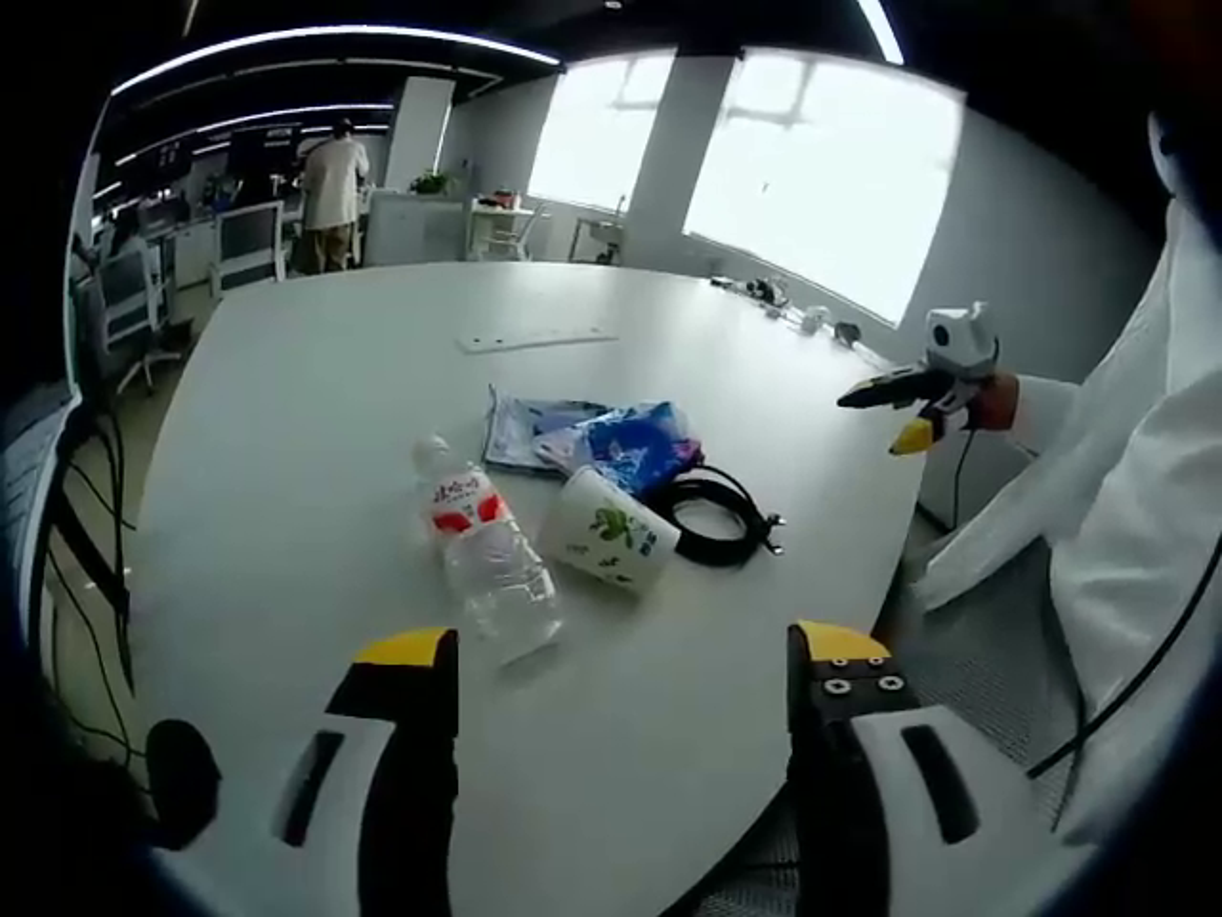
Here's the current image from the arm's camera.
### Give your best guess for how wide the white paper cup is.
about 5.7 centimetres

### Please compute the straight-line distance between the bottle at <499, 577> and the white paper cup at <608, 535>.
about 7.3 centimetres

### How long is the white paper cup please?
about 8.0 centimetres

